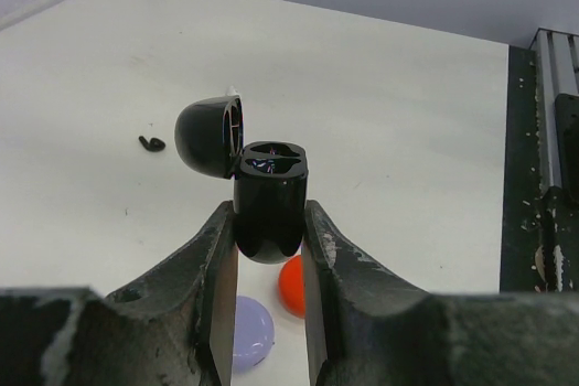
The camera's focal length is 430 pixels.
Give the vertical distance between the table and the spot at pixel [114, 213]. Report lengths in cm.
0.0 cm.

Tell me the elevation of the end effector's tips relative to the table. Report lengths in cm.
17.6 cm.

